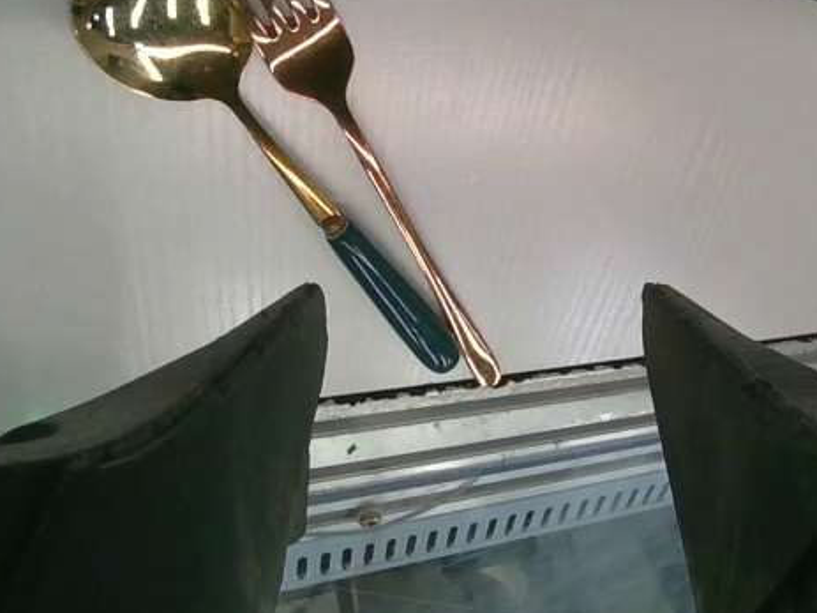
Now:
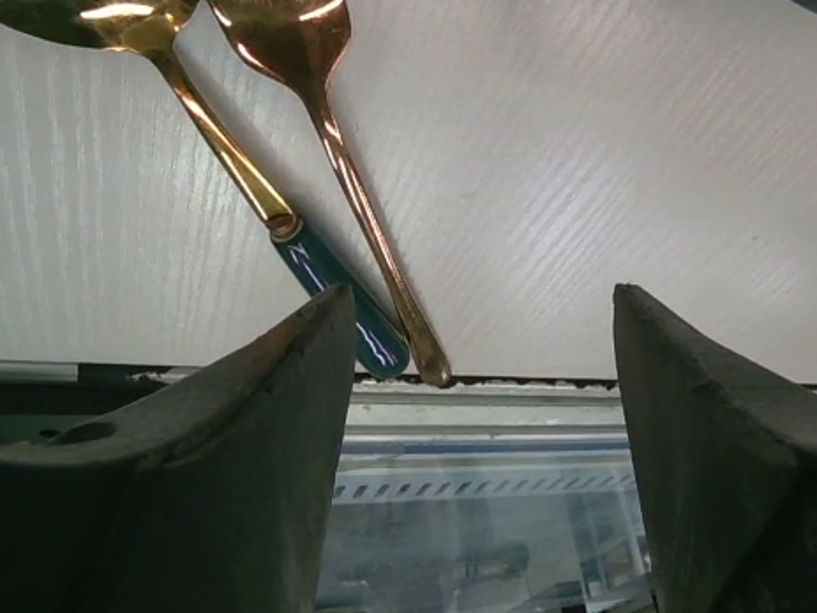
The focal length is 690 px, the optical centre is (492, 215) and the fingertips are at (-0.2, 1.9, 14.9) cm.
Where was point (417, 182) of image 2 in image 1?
[431, 171]
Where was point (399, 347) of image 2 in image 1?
[450, 344]
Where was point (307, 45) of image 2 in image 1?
[328, 69]
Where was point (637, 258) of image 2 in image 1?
[619, 211]
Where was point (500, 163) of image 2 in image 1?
[489, 143]
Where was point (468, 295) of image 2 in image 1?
[494, 278]
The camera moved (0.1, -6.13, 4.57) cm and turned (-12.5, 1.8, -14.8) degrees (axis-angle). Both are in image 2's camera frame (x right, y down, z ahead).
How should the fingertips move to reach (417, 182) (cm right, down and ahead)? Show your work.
Match in image 1: (431, 171)
Lens distortion: small
Without the rotation = (431, 171) rotated by (12.5, -1.8, 14.8) degrees = (440, -1)
Parallax in y = -1 − 182 = -183 px
Pixels from centre = -1 − 215 = -216 px
Depth = (focal length × move down − pixels from centre × move ahead) ÷ parallax = (690 × (-6.13) − (-216) × 4.57) ÷ (-183) = (-4229.7 − (-987.12)) ÷ (-183) = -3242.58 ÷ (-183) = 17.7 cm
Right of the camera = (x − centre x) × depth ÷ focal length = (417 − 492) × 17.7 ÷ 690 = -1.9 cm
Down from the camera = (y − centre y) × depth ÷ focal length = (182 − 215) × 17.7 ÷ 690 = -0.8 cm
Offset = (right, down, depth) − fingertips = (-1.9, -0.8, 17.7) − (-0.2, 1.9, 14.9) = (-1.7, -2.7, 2.8) cm
Would the fingertips close on that exact spot? no
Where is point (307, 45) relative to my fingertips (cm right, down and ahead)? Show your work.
Match in image 1: (328, 69)
Lens distortion: small
Without the rotation = (328, 69) rotated by (12.5, -1.8, 14.8) degrees = (358, -144)
Parallax in y = -144 − 45 = -189 px
Pixels from centre = -144 − 215 = -359 px
Depth = (focal length × move down − pixels from centre × move ahead) ÷ parallax = (690 × (-6.13) − (-359) × 4.57) ÷ (-189) = (-4229.7 − (-1640.63)) ÷ (-189) = -2589.07 ÷ (-189) = 13.7 cm
Right of the camera = (x − centre x) × depth ÷ focal length = (307 − 492) × 13.7 ÷ 690 = -3.7 cm
Down from the camera = (y − centre y) × depth ÷ focal length = (45 − 215) × 13.7 ÷ 690 = -3.4 cm
Offset = (right, down, depth) − fingertips = (-3.7, -3.4, 13.7) − (-0.2, 1.9, 14.9) = (-3.5, -5.3, -1.2) cm
Would the fingertips close on that exact spot? no
